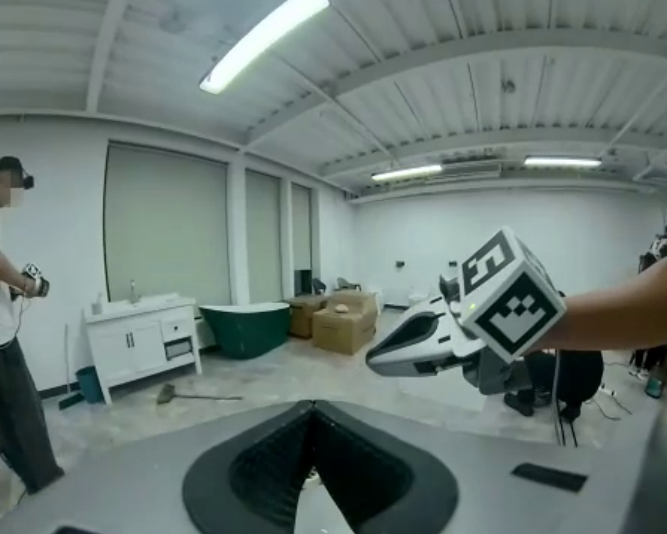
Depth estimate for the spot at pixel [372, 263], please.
about 552.4 centimeters
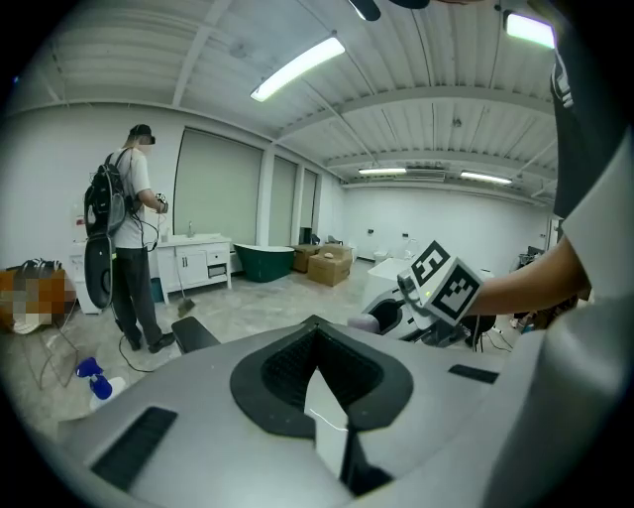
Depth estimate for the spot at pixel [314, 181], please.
about 419.7 centimeters
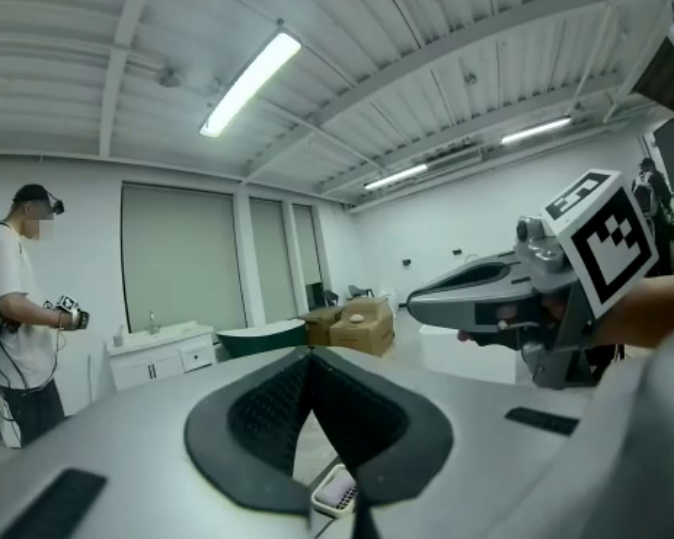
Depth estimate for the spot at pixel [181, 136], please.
about 182.8 centimeters
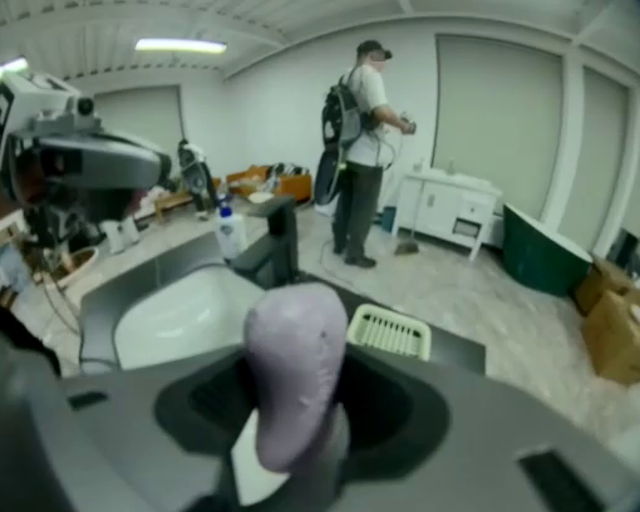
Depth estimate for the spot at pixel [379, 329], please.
about 29.2 centimeters
